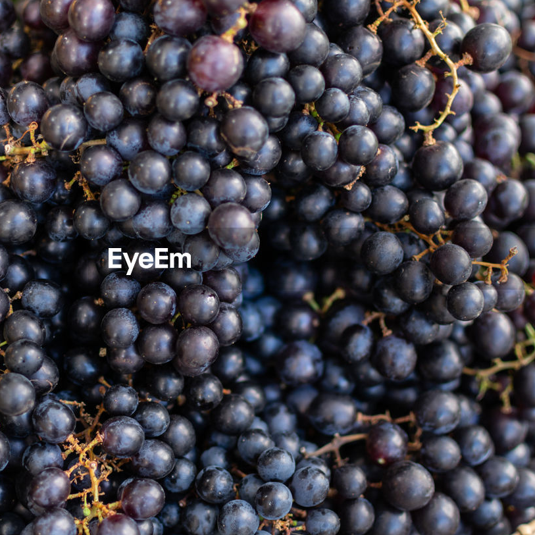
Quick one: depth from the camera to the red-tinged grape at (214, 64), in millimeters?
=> Approx. 214 millimeters
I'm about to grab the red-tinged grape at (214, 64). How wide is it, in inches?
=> Approx. 0.6 inches
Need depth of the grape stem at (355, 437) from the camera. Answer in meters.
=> Approx. 0.277 meters
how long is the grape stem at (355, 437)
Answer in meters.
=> Approx. 0.041 meters
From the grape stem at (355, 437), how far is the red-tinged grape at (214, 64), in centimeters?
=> Approx. 14.4 centimeters
